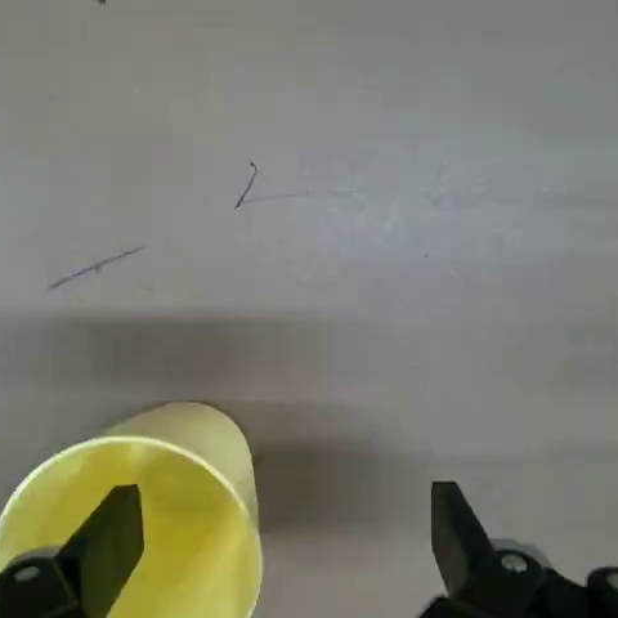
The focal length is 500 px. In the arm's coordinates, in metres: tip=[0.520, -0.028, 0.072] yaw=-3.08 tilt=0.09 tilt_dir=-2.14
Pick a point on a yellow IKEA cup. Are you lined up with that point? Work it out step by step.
Yellow IKEA cup: pixel (175, 582)
Going straight down, the gripper lands at: (292, 426)
Error right in the image ≈ -0.042 m
Error up in the image ≈ -0.043 m
Image right, in the arm's axes = (cos(yaw), sin(yaw)) = (cos(-3.08), sin(-3.08)) = (-0.998, -0.062)
Image up, in the arm's axes = (-sin(yaw), cos(yaw)) = (0.062, -0.998)
Move = error right × image right + error up × image up = -0.042 × (-0.998, -0.062) + (-0.043) × (0.062, -0.998) = (0.039, 0.046) m
Target = tip + move = (0.520, -0.028) + (0.039, 0.046) = (0.559, 0.018) m
Length of the move = √(0.039² + 0.046²) = 0.060 m
Lined up (within 0.02 m)? 0.060 ≥ 0.02, so no
